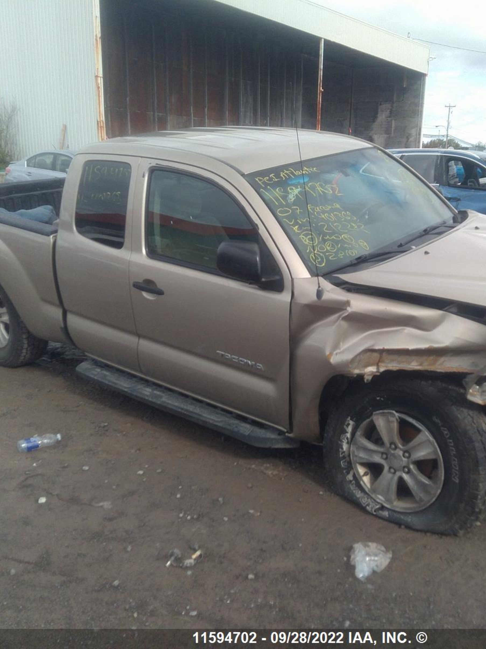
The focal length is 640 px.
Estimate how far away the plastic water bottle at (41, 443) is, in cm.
423.4
